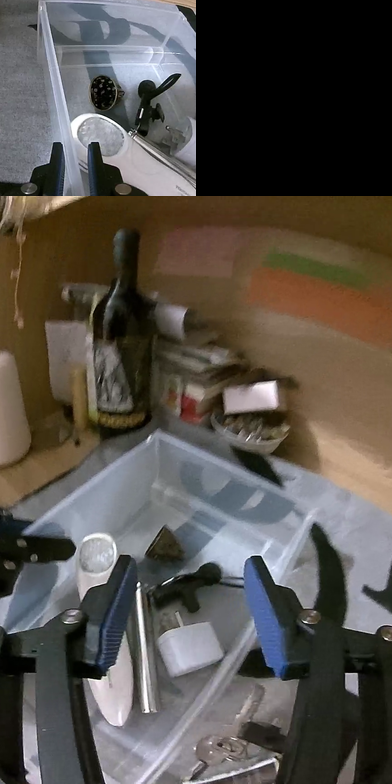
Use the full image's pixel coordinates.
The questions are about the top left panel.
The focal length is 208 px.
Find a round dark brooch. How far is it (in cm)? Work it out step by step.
Pixel: (104, 92)
Edge pixels: (92, 79), (113, 105)
Apparent size = sqrt((113 - 92)**2 + (105 - 79)**2) = 33 px
Actual size ~ 3.2 cm
Distance = focal length * actual size / apparent size = 208 * 3.2 / 33 = 20.2 cm
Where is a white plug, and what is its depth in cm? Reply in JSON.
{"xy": [195, 140], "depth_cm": 15.6}
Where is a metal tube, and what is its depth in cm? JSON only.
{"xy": [171, 165], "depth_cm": 15.2}
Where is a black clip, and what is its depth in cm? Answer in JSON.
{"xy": [148, 102], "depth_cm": 19.4}
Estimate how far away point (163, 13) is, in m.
0.198
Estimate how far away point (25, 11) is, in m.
0.263
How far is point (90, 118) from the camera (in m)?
0.153
